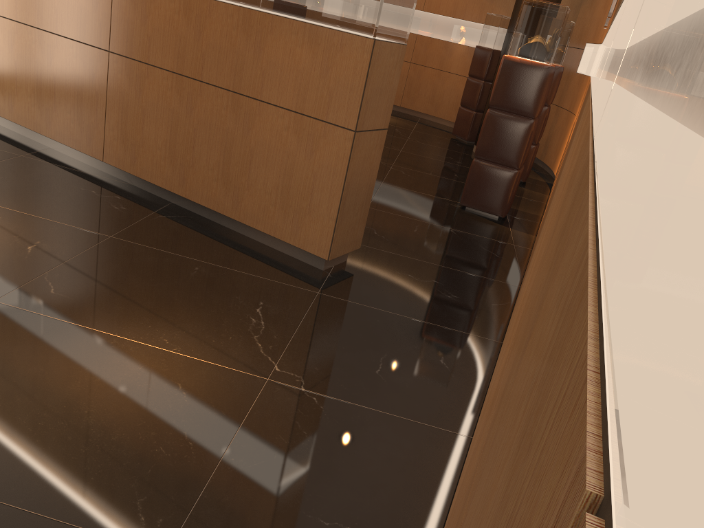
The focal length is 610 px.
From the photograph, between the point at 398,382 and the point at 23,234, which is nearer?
the point at 398,382

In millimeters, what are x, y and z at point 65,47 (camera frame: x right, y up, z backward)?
(-2194, 1662, -4671)

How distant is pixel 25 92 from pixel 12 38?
43 centimetres

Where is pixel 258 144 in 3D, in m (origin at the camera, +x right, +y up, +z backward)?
(-0.60, 0.77, -3.93)

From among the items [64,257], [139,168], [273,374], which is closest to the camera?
[273,374]

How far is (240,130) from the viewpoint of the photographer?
13.1ft

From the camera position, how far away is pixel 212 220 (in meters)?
4.37

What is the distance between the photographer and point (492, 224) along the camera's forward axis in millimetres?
5839

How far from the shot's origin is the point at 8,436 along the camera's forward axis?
6.84 feet

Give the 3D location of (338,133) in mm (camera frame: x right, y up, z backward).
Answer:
(-79, 775, -3608)

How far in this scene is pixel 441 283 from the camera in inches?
165

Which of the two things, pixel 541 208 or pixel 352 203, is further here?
pixel 541 208

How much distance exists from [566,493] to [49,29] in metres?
5.47

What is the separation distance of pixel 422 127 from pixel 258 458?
29.8 ft

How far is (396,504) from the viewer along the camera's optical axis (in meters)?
2.17

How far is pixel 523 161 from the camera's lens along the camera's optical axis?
581 centimetres

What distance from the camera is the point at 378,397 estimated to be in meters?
2.77

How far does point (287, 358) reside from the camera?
2.91 m

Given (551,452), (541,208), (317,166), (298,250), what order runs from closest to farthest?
(551,452), (317,166), (298,250), (541,208)

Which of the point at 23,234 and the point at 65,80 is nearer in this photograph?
the point at 23,234

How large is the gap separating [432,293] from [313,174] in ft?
3.60

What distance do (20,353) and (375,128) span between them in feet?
7.49

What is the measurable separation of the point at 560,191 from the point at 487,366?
156 cm
